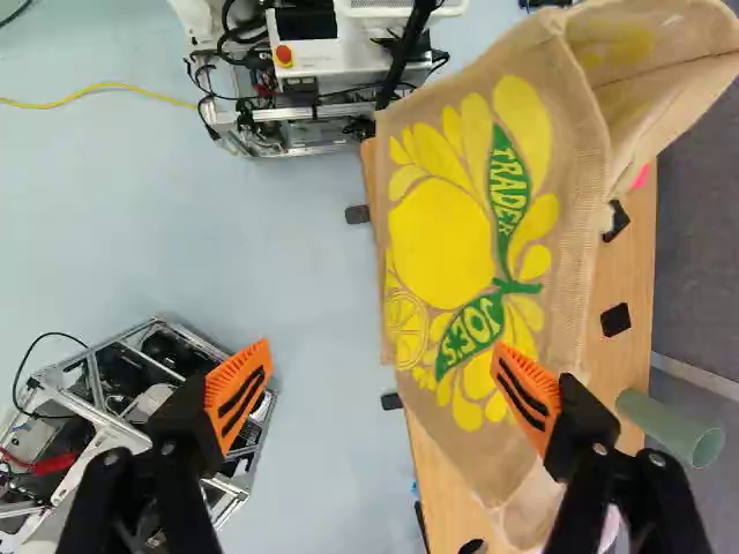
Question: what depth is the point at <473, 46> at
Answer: 109.0 centimeters

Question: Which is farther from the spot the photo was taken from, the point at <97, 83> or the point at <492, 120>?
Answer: The point at <97, 83>

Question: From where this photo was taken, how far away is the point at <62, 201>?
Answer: 95.9 centimeters

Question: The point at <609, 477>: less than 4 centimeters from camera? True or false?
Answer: False

